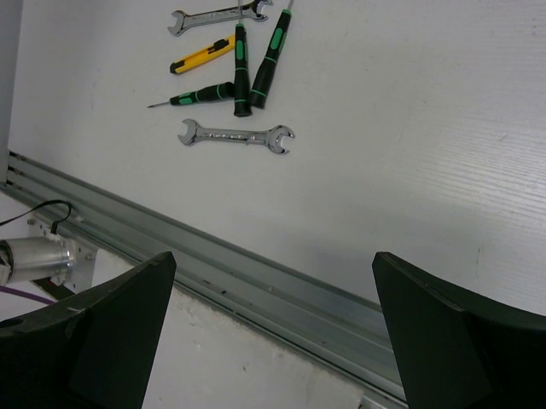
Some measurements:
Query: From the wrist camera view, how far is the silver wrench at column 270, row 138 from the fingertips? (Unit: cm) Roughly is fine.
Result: ~22 cm
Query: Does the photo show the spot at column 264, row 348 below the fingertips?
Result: yes
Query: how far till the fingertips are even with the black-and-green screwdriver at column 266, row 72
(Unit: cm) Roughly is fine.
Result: ~24 cm
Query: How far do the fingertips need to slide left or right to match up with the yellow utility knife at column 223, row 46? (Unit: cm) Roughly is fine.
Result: left by 6 cm
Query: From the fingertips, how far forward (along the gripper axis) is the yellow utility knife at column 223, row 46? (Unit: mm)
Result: ~299 mm
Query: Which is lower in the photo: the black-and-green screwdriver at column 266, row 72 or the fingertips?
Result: the fingertips
